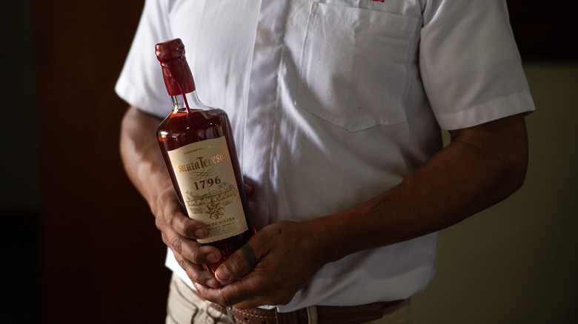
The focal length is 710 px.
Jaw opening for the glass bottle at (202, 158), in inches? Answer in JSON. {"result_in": 3.1}
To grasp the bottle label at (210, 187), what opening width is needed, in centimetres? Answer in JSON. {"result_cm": 6.4}
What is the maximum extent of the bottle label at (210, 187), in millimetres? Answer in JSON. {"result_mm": 114}
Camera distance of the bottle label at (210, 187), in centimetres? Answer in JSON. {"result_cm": 79.4}
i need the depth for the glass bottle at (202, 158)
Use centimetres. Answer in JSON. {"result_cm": 78.4}
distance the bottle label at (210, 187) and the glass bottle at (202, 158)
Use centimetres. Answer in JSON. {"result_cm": 3.5}
